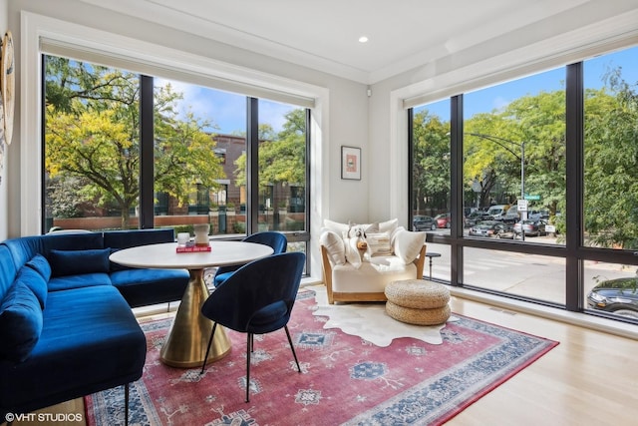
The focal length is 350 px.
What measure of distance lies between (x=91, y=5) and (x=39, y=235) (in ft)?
6.66

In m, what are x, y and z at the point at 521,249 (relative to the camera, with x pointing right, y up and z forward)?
(2.10, -0.38, 3.63)

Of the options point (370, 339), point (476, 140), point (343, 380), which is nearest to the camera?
point (343, 380)

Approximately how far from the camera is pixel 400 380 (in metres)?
2.18

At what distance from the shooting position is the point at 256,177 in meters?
4.30

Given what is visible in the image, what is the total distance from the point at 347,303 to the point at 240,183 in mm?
1874

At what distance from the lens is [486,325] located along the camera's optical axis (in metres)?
3.11

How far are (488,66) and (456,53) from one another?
0.46m

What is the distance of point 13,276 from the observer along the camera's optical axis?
85.2 inches

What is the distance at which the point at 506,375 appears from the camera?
224 cm

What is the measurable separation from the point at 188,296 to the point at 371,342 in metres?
1.42

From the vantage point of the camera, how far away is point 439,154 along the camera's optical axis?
14.6ft

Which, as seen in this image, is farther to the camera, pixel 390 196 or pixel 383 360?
pixel 390 196

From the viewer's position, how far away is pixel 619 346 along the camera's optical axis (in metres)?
2.67

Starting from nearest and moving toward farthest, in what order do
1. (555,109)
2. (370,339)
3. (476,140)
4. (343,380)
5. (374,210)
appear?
1. (343,380)
2. (370,339)
3. (555,109)
4. (476,140)
5. (374,210)

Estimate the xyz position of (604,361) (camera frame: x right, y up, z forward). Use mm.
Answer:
(1969, -1024, 2422)

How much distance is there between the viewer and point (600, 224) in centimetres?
311

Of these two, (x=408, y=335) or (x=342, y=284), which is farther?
(x=342, y=284)

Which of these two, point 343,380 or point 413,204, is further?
point 413,204

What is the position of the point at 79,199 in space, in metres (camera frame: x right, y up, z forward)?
(-2.23, 0.13, 3.27)

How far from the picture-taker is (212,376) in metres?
2.21

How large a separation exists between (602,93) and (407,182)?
222 cm

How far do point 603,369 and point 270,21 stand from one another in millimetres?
3976
